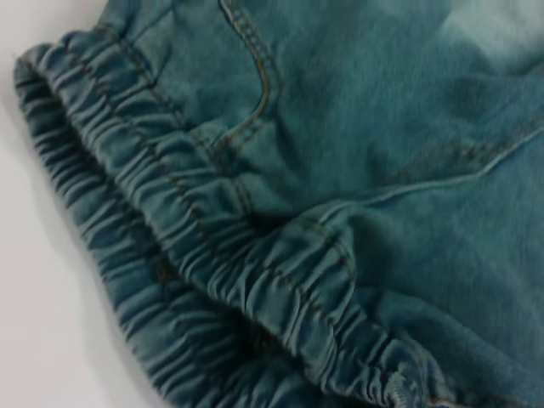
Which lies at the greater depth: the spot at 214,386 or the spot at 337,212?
spot at 337,212
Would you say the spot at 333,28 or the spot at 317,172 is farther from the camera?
spot at 333,28
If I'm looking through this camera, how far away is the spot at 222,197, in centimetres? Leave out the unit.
21
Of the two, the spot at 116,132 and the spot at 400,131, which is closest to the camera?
spot at 116,132
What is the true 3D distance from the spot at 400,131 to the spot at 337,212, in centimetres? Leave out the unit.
7
